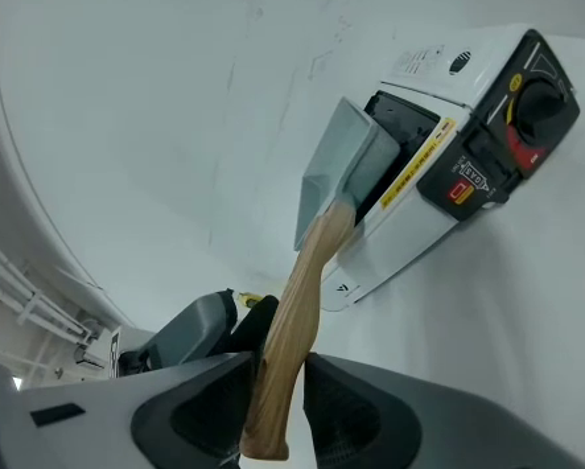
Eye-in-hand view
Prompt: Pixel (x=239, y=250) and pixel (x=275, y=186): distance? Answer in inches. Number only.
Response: 10.5

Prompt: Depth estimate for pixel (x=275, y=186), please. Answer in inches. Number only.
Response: 17.6

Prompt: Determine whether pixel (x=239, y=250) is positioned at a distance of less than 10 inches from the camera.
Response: no

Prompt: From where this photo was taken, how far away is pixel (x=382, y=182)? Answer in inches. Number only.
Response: 7.0

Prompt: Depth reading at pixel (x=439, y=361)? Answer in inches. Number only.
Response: 5.1

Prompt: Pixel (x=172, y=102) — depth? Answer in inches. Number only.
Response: 13.2

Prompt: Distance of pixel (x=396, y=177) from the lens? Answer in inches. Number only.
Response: 6.2

